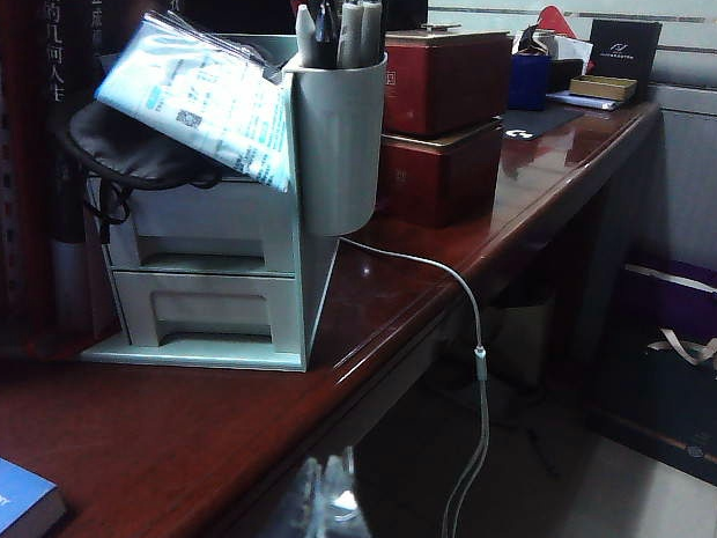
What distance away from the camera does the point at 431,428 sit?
1.140m

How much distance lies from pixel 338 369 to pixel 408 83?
304 millimetres

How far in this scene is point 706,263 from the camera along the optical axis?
3.746ft

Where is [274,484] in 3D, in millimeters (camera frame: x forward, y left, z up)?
(299, 47, -121)

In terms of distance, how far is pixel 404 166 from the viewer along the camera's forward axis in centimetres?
55.0

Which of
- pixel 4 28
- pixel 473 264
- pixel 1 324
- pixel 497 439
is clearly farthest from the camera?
pixel 497 439

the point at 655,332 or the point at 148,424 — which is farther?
the point at 655,332

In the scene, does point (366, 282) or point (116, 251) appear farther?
point (366, 282)

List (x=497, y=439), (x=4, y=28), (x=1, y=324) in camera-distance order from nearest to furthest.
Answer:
(x=4, y=28) → (x=1, y=324) → (x=497, y=439)

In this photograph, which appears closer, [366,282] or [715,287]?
[366,282]

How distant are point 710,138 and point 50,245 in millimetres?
1189

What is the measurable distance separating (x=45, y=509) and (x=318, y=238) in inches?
8.65

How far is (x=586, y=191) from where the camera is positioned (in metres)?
0.753

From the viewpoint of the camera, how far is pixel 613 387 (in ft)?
3.624

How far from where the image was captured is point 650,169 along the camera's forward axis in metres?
1.147

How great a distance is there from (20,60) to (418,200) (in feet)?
1.202

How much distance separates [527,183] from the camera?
0.680 m

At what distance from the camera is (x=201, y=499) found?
27.0cm

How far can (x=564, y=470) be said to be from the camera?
3.317ft

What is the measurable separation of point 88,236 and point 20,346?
9.7 cm

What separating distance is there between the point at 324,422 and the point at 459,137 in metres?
0.342

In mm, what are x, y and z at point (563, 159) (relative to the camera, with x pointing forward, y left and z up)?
(772, -302, 162)

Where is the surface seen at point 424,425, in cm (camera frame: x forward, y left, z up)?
(114.7, -14.5, -34.1)
